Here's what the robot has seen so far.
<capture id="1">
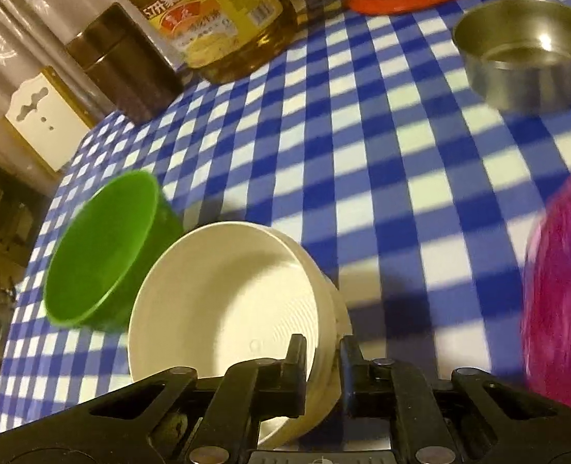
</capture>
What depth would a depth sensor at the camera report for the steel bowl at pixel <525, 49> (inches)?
10.1 in
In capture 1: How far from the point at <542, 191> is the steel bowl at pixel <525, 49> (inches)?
5.9 in
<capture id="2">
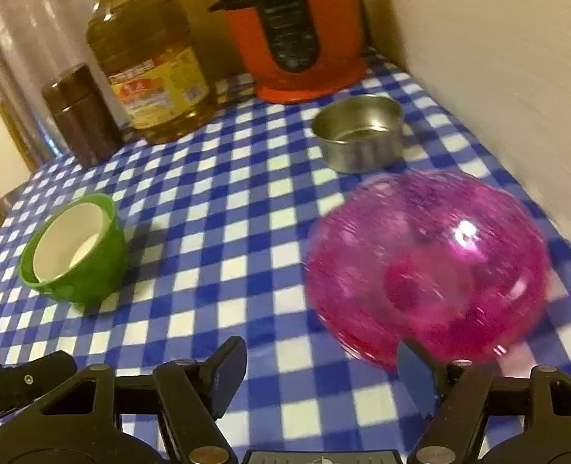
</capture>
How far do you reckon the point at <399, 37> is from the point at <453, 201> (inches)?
16.2 in
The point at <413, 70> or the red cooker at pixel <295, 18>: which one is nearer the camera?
the red cooker at pixel <295, 18>
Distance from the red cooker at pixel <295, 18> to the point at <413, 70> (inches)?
8.7 in
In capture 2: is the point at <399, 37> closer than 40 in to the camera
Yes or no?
yes
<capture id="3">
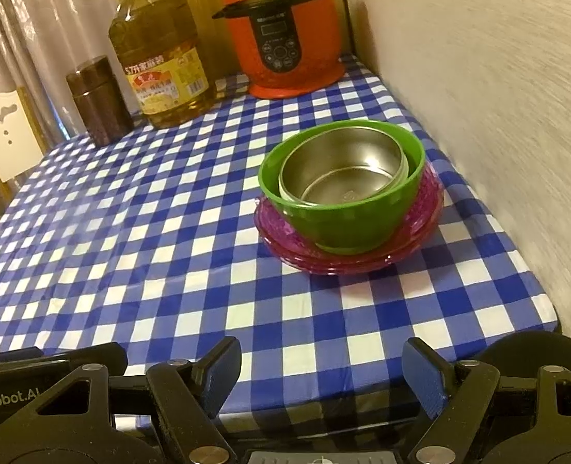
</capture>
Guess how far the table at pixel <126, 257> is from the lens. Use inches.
18.7 in
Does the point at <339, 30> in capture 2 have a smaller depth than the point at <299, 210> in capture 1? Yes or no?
no
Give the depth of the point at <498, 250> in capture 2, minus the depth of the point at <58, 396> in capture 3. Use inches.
8.0 in
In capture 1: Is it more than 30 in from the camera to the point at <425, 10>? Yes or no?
no
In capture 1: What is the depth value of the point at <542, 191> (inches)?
7.8 in
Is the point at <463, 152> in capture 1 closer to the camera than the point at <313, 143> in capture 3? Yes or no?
yes
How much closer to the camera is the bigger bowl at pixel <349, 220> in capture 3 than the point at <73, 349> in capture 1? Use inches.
2.4 in
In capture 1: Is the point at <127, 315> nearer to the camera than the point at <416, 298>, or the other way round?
the point at <416, 298>
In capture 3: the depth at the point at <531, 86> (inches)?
9.6 in
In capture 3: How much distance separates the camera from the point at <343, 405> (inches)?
11.0 in
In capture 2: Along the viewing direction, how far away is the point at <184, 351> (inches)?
13.1 in
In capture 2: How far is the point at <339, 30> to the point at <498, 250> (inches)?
16.8 in
